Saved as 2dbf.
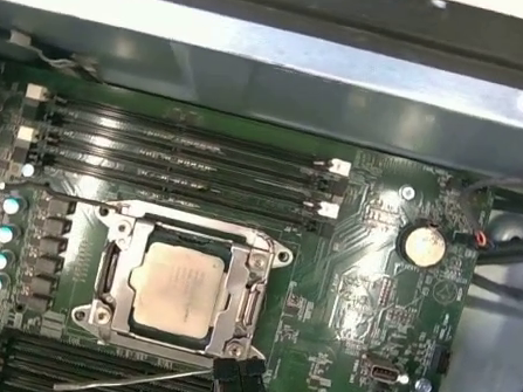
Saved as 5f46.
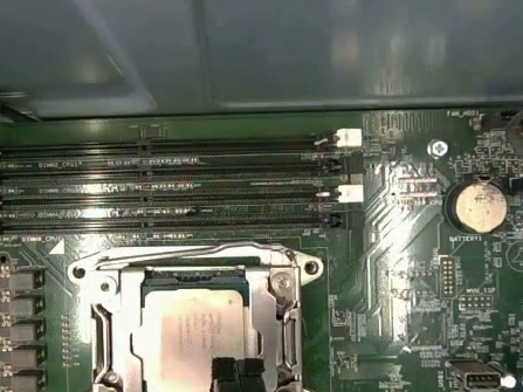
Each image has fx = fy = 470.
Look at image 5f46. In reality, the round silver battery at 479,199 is 21 mm wide.
